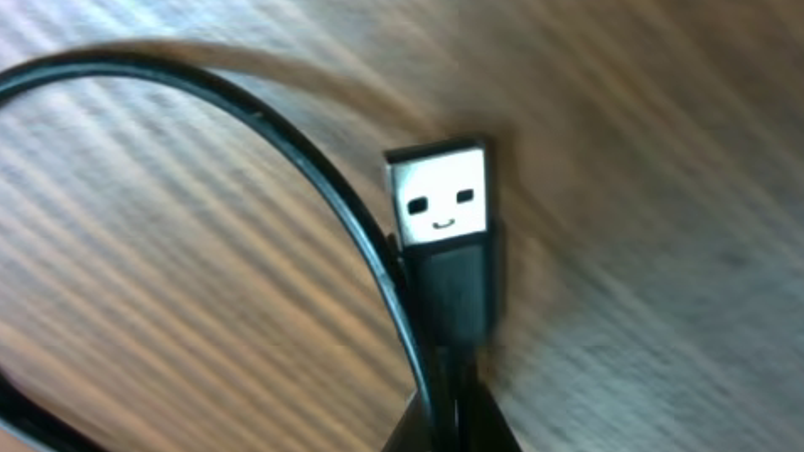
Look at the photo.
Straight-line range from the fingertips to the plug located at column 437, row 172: 4.8cm.
